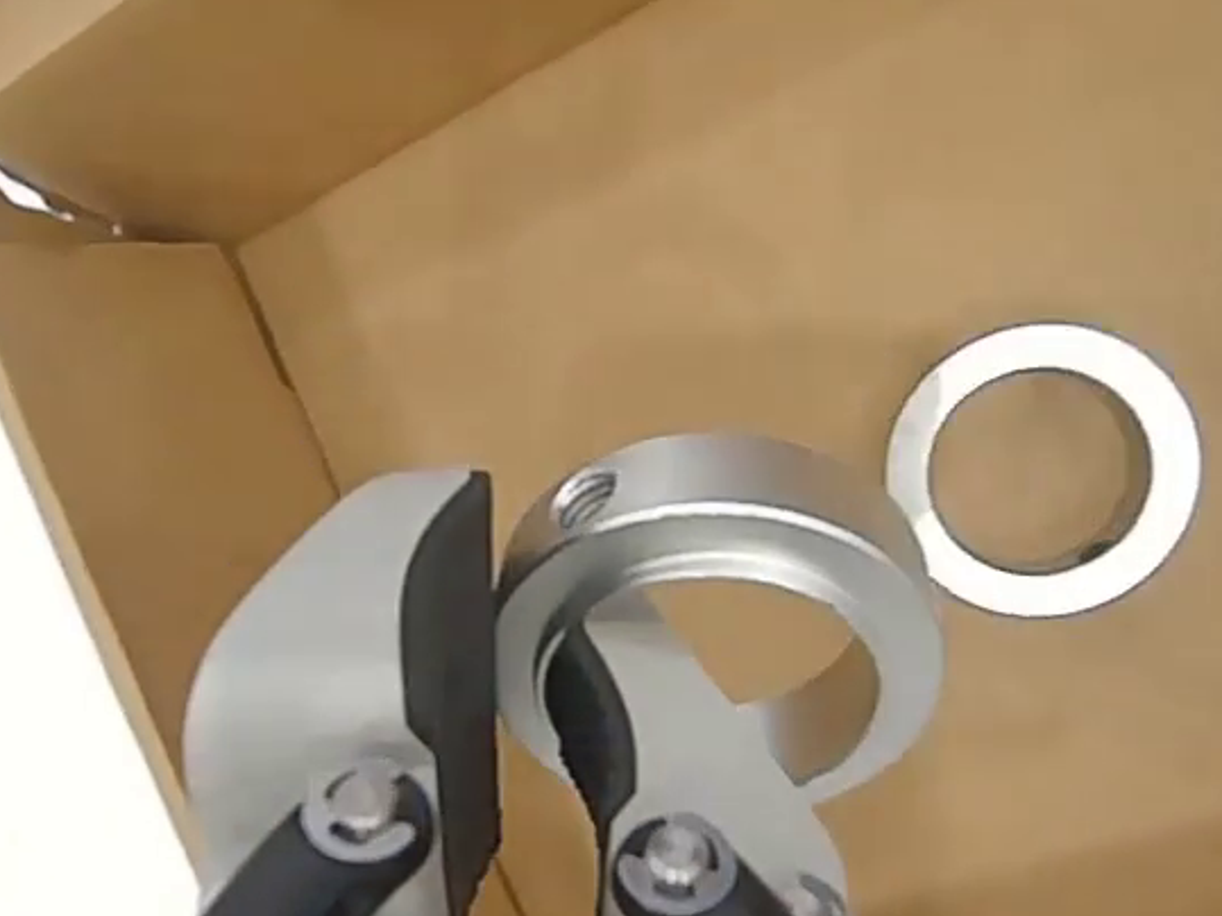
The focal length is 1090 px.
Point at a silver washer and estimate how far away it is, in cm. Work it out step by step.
Position in the image: (1116, 563)
Opposite edges: (984, 337), (1115, 598)
Apparent size = sqrt((1115 - 984)^2 + (598 - 337)^2) = 292 px
True size ≈ 5.0 cm
Distance from the camera = focal length * true size / apparent size = 1090 * 5.0 / 292 = 18.7 cm
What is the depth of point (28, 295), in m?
0.199
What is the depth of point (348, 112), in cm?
21.4
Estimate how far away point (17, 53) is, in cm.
18.5
